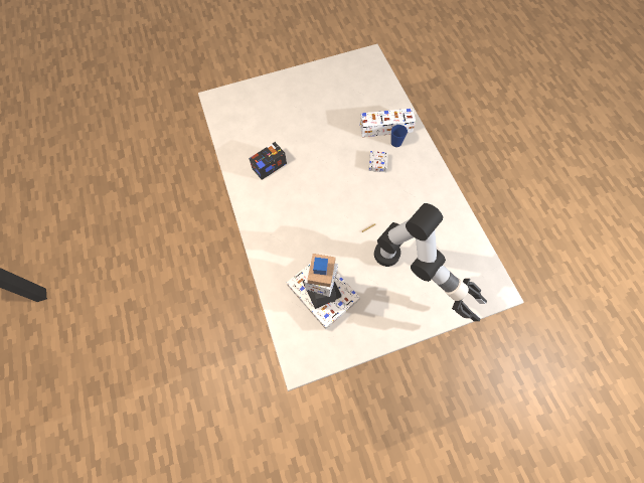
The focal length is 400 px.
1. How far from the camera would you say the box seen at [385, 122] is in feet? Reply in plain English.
The estimated depth of the box seen at [385, 122] from the camera is 5.4 feet.
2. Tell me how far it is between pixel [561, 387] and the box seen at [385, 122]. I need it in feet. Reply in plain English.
The estimated distance from the box seen at [385, 122] to pixel [561, 387] is 5.1 feet.
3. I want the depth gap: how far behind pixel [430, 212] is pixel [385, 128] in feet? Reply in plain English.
The distance from the camera to pixel [385, 128] exceeds that to pixel [430, 212] by 1.8 feet.
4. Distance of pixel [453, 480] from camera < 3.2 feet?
no
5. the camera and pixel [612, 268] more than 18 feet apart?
no
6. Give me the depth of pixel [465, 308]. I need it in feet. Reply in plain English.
Looking through the camera, pixel [465, 308] is about 4.1 feet away.
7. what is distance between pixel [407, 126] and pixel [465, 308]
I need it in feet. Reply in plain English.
The distance of pixel [407, 126] from pixel [465, 308] is about 2.6 feet.
